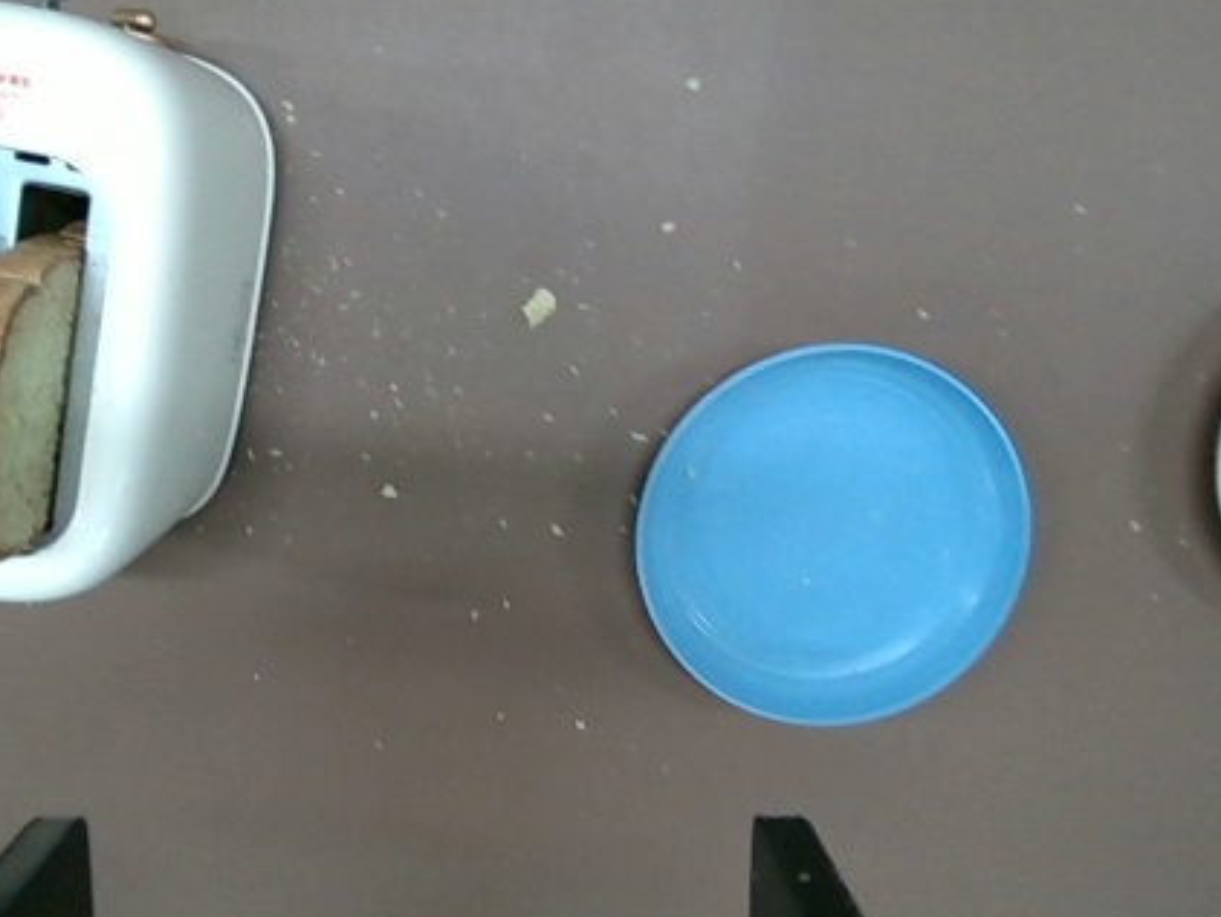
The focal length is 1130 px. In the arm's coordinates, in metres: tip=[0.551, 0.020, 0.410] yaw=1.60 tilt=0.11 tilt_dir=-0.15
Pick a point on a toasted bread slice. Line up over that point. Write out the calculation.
Toasted bread slice: pixel (7, 345)
Spot straight below the gripper: (491, 375)
Offset right in the image: about -0.145 m
Offset up in the image: about 0.049 m
Image right, in the arm's axes = (cos(yaw), sin(yaw)) = (cos(1.60), sin(1.60)) = (-0.029, 1.000)
Image up, in the arm's axes = (-sin(yaw), cos(yaw)) = (-1.000, -0.029)
Move = offset right * image right + offset up * image up = -0.145 * (-0.029, 1.000) + 0.049 * (-1.000, -0.029) = (-0.045, -0.146) m
New position = tip + move = (0.551, 0.020) + (-0.045, -0.146) = (0.506, -0.126) m
Distance to move = sqrt((-0.045)^2 + (-0.146)^2) = 0.153 m
Lined up before moving (within 0.02 m)? 0.153 >= 0.02, so no
